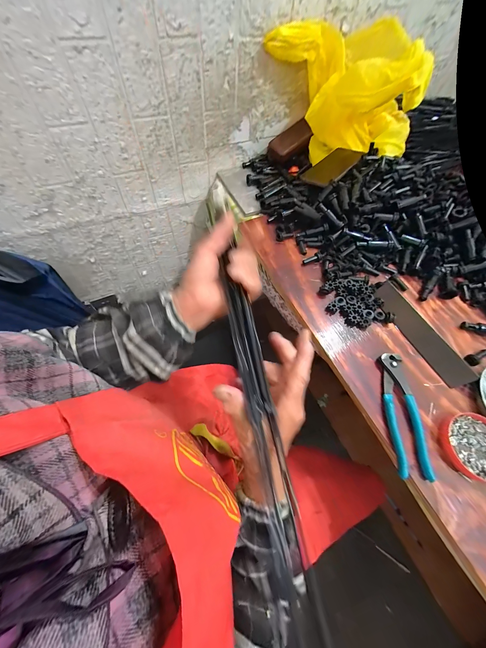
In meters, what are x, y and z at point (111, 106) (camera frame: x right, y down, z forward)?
(-0.257, -0.427, 0.444)

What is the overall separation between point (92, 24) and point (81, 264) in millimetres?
510

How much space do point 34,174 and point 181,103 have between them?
1.135ft

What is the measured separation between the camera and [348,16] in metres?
0.47

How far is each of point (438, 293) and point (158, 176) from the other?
0.69 meters

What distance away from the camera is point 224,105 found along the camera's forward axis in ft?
1.68

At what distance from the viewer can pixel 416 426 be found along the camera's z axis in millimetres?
314

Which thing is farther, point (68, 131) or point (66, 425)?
point (68, 131)

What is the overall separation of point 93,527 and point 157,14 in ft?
2.22

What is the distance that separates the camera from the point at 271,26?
437 mm

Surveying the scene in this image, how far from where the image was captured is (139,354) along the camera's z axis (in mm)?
270

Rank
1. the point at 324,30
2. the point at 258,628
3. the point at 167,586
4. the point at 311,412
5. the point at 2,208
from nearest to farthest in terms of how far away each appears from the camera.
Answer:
1. the point at 167,586
2. the point at 258,628
3. the point at 324,30
4. the point at 2,208
5. the point at 311,412

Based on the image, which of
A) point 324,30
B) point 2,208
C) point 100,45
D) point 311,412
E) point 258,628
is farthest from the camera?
point 311,412

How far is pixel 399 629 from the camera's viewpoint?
31.73 inches

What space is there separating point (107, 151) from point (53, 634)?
2.247ft

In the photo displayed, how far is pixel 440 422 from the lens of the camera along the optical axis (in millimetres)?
322

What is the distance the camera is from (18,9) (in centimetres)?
32.6

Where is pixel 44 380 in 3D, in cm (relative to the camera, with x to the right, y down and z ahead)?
(-16.6, 4.7, 18.9)

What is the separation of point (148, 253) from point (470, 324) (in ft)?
2.72

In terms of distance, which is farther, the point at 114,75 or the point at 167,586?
the point at 114,75

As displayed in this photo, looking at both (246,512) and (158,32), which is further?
(158,32)

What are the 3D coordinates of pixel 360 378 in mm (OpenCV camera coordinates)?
(186, 86, 357)

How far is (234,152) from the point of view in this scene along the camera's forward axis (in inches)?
23.92
